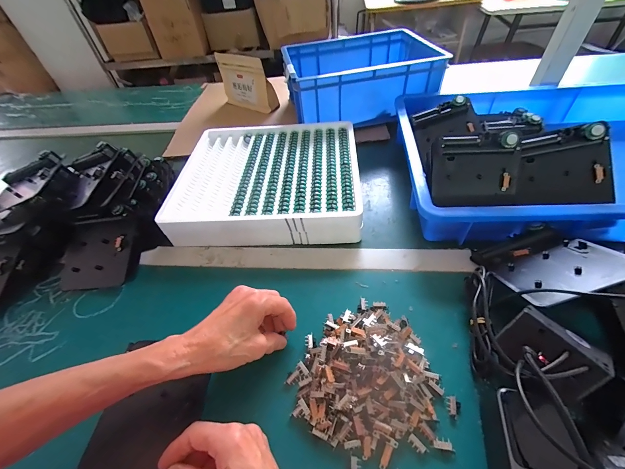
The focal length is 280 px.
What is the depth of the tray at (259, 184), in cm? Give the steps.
Edges: (155, 216), (363, 211)
True size ≈ 39.2 cm
Size in the image = √((363 − 155)² + (216 − 211)²) = 208 px
Depth = focal length × true size / size in the image = 280 × 39.2 / 208 = 52.8 cm
